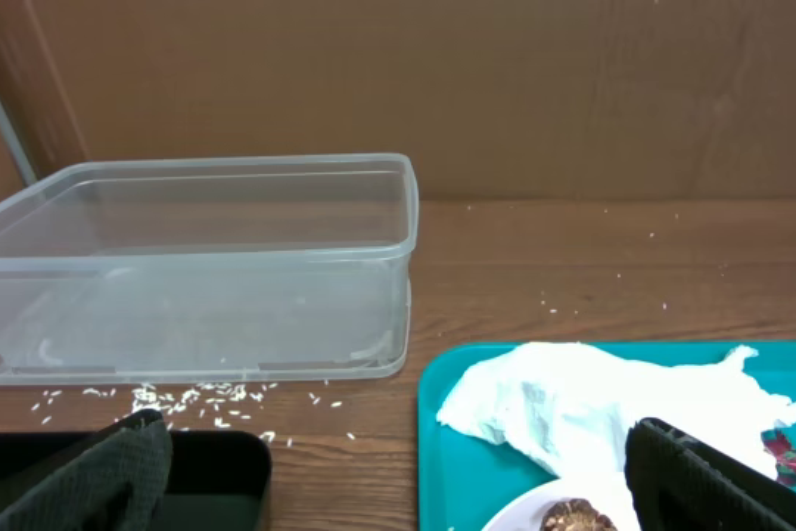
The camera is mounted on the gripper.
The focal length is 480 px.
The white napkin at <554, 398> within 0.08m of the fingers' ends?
No.

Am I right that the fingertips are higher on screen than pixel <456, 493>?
Yes.

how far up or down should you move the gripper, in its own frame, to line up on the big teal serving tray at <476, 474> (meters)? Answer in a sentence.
The up/down move of the end effector in its own frame that lines it up with the big teal serving tray at <476, 474> is 0.150m down.

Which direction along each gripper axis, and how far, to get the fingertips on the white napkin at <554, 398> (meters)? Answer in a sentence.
Measured from the fingertips in the gripper's frame, the white napkin at <554, 398> lies 0.085m right, 0.109m down and 0.134m forward.

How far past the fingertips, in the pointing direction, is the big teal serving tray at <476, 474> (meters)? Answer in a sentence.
In the gripper's forward direction, the gap from the tips to the big teal serving tray at <476, 474> measures 0.119m.

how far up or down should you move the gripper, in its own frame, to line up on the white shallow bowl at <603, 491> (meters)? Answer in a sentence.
The TCP, moving up or down in gripper coordinates to center on the white shallow bowl at <603, 491>, needs to go 0.134m down.

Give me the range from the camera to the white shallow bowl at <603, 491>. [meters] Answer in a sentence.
The range from the camera to the white shallow bowl at <603, 491> is 0.239m.

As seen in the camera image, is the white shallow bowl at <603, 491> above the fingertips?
No.

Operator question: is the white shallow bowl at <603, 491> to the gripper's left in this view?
No.

